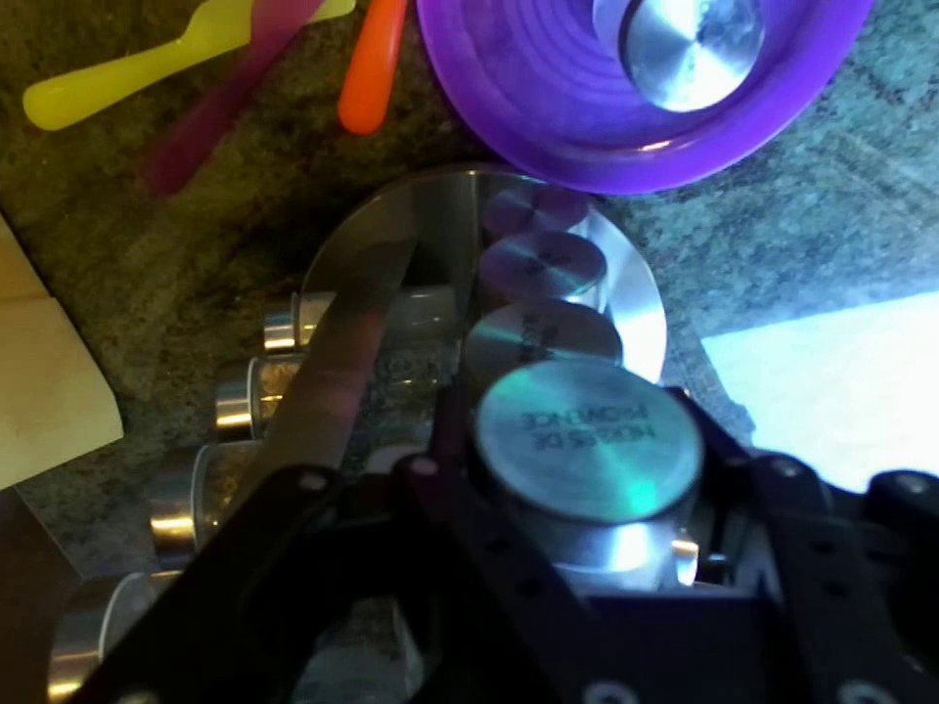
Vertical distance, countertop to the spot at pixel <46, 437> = 7.2 cm.
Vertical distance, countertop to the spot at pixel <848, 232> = 0.0 cm.
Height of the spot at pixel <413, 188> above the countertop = 2.0 cm.
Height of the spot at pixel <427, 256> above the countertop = 2.5 cm.
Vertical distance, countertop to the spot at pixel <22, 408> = 7.4 cm.
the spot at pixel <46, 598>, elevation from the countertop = 3.1 cm.
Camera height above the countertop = 35.5 cm.
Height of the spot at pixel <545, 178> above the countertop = 2.1 cm.
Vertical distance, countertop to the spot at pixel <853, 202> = 0.0 cm.
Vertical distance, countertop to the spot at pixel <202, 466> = 18.3 cm.
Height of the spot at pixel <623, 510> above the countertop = 26.2 cm.
